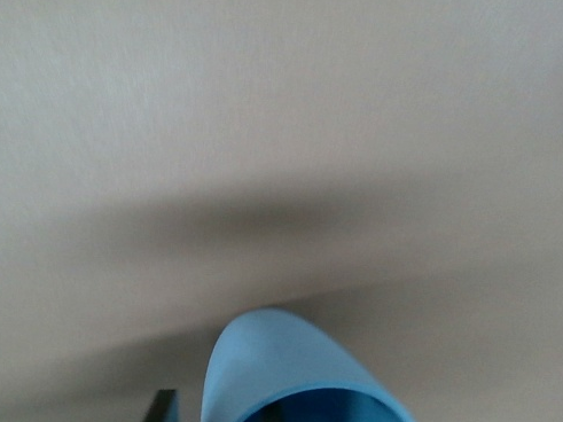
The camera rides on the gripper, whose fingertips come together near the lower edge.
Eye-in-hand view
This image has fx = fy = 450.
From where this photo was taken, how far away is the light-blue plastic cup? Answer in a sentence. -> The distance between the camera and the light-blue plastic cup comes out to 18.6 cm.
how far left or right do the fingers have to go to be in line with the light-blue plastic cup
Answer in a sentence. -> The side offset from the fingertips to the light-blue plastic cup works out to 2.2 cm to the right.
